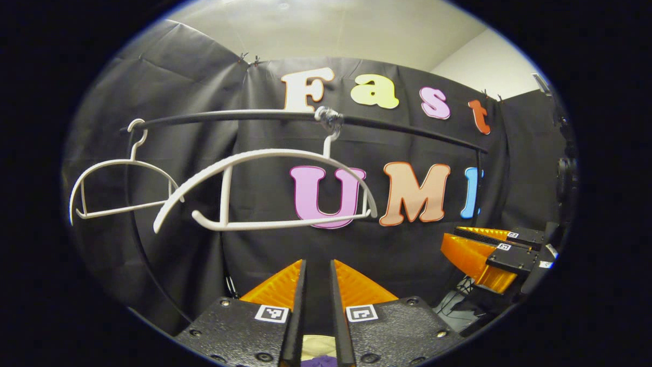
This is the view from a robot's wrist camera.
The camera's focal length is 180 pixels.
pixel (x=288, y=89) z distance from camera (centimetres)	65.4
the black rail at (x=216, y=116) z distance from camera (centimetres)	15.7
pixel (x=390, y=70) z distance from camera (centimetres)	61.5
